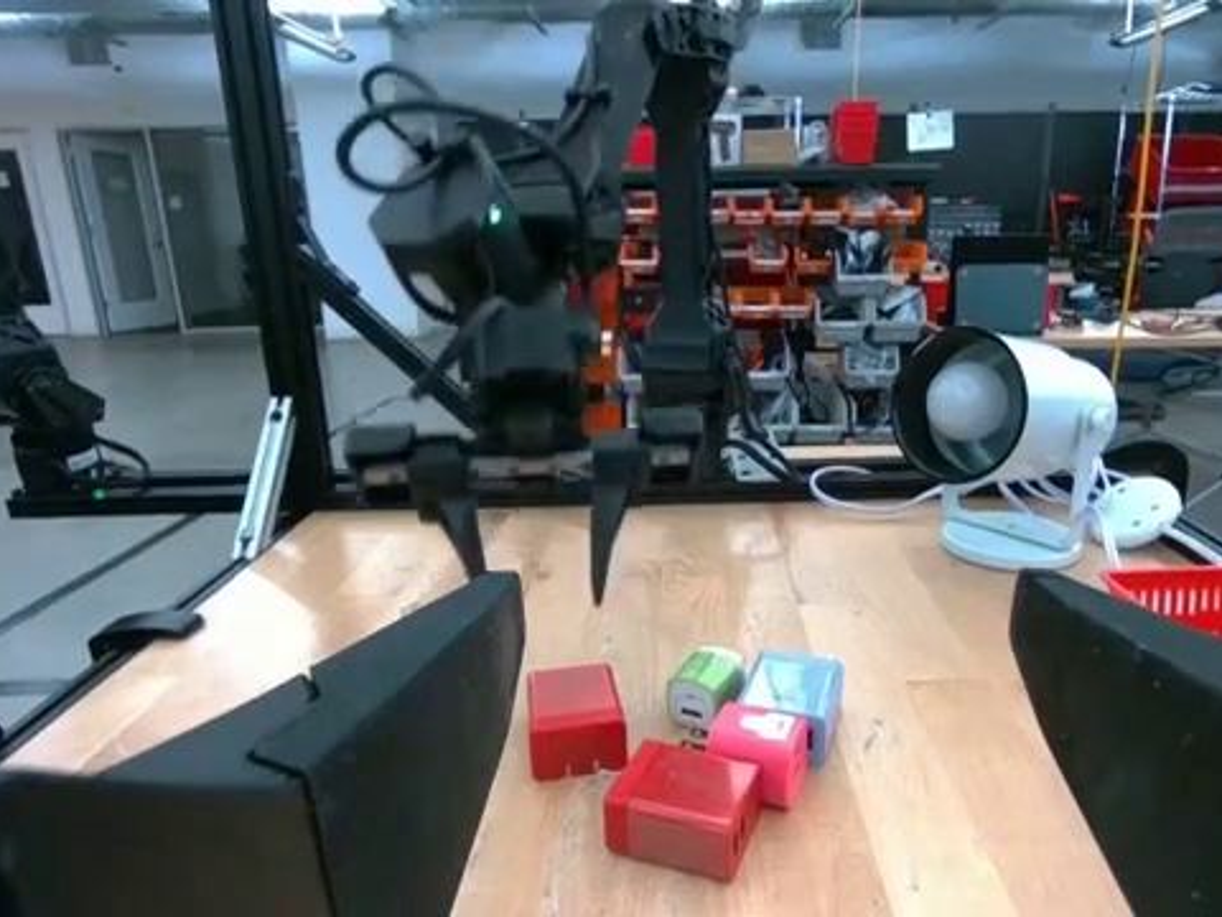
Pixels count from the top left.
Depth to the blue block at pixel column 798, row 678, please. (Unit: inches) about 16.1 inches
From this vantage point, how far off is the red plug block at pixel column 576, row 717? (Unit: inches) about 15.1 inches
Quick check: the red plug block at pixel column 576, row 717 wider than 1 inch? yep
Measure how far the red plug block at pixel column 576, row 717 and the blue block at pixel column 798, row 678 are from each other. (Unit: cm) about 11.1 centimeters
